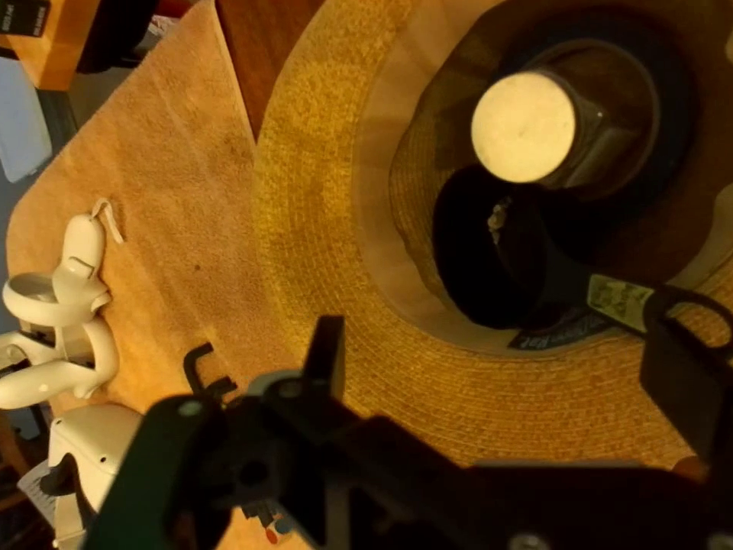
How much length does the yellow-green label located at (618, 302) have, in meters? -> 0.023 meters.
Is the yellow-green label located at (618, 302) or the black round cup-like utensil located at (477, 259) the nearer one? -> The yellow-green label.
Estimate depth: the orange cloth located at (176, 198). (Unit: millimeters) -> 538 millimeters.
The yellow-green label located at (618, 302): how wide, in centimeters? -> 1.5 centimeters.
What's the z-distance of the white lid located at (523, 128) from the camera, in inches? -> 8.7 inches.
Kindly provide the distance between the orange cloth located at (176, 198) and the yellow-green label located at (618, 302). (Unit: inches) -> 17.6 inches.
